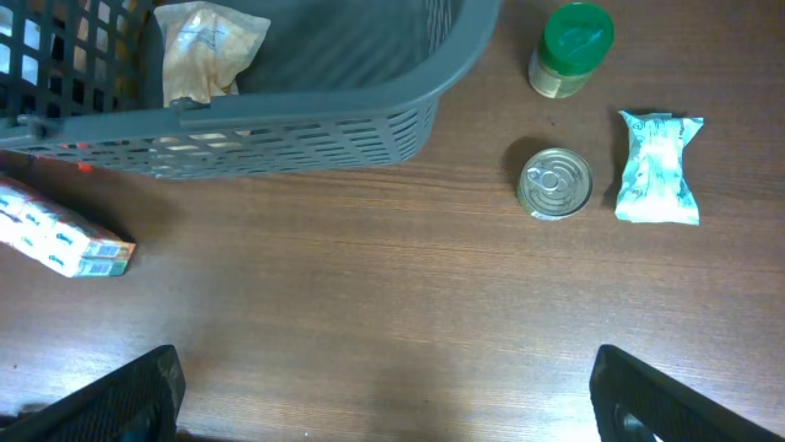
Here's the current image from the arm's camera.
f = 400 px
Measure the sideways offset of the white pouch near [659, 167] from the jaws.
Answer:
Close to 28 cm to the right.
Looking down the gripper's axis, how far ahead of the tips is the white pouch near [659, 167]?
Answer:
Roughly 33 cm.
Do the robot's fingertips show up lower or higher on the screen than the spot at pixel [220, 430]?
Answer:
In the photo, the robot's fingertips appear higher than the spot at pixel [220, 430].
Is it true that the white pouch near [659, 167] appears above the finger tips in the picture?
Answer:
Yes.
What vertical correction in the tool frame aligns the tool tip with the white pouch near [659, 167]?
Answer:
Move 5 cm down.
